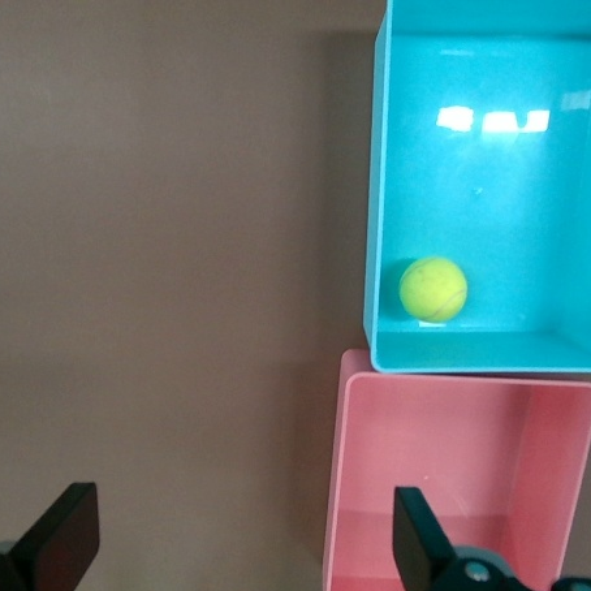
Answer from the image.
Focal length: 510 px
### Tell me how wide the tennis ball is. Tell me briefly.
6.3 centimetres wide.

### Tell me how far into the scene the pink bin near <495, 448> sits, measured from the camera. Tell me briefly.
It's 58.8 centimetres away.

